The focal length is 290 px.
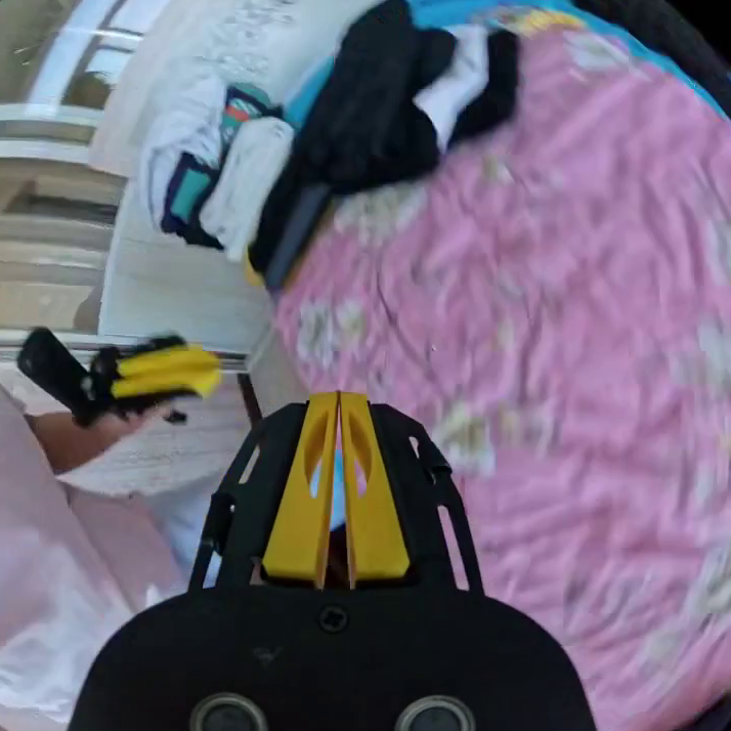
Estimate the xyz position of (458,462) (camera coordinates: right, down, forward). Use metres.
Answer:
(0.115, 0.115, 0.329)

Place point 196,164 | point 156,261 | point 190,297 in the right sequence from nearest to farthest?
point 196,164 < point 156,261 < point 190,297

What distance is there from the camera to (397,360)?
40.1 centimetres

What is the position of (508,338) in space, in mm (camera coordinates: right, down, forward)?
(162, -33, 306)

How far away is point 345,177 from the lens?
0.440 meters

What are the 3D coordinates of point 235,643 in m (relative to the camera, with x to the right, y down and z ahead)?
(-0.022, 0.049, 0.032)

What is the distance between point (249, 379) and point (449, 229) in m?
1.784

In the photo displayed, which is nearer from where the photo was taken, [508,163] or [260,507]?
[260,507]

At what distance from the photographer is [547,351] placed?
0.911 ft

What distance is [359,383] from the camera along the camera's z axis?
1.465 feet

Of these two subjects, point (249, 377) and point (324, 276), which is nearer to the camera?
point (324, 276)

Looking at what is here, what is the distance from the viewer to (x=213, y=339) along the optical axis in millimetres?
1457

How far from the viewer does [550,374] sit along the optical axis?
0.273m

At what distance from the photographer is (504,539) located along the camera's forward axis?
0.277m

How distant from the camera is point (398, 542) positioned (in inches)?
2.38

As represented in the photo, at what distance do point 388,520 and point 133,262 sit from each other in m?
1.369

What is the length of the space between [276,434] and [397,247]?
39.5cm

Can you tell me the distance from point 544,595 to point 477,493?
15.6cm

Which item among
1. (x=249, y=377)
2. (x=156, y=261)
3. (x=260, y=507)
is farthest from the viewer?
(x=249, y=377)

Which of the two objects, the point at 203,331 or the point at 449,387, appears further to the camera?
the point at 203,331

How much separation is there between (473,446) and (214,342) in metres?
1.537

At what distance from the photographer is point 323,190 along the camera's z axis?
490mm

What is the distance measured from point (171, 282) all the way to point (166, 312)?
17.7 cm
